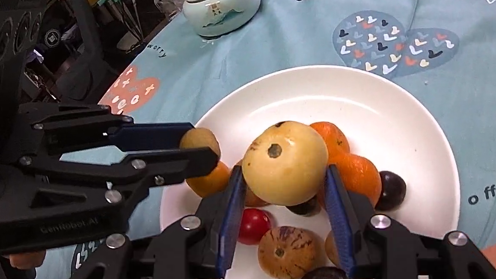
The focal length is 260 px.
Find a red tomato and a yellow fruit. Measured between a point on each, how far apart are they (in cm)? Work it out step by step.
Red tomato: at (255, 223), depth ≈ 18.5 cm
Yellow fruit: at (286, 161), depth ≈ 10.0 cm
Offset in the image plane ≈ 7.1 cm
Depth offset = 18.5 - 10.0 = 8.5 cm
Straight-line distance = sqrt(offset in the image plane^2 + depth offset^2) = sqrt(7.1^2 + 8.5^2) = 11.1 cm
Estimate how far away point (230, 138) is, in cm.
27.0
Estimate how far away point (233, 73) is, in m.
0.346
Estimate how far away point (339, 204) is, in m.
0.090
